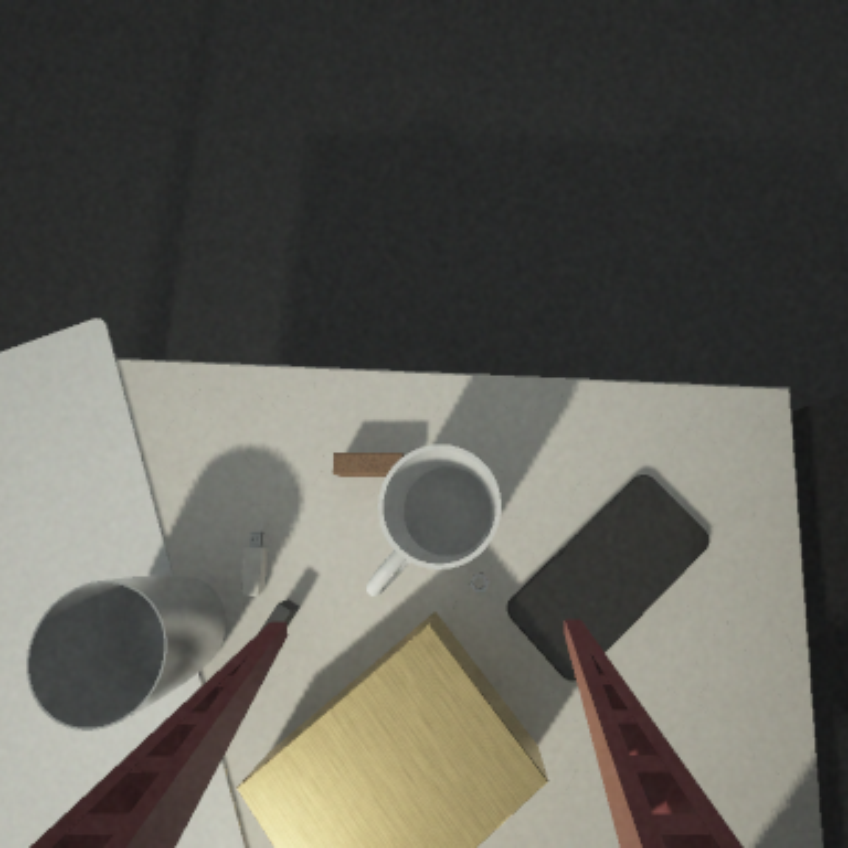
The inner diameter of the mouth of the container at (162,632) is 80 millimeters.
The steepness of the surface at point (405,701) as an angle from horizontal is 0 deg.
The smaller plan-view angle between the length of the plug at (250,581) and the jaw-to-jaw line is 88 deg.
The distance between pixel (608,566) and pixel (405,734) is 181 millimeters.
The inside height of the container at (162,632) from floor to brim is 77 millimeters.
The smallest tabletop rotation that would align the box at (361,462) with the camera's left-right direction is 1 deg.
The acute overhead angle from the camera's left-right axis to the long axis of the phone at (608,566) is 42 deg.
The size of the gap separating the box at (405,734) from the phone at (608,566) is 41 millimeters.
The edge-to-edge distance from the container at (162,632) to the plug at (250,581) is 18 millimeters.
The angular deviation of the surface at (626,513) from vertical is 90 deg.
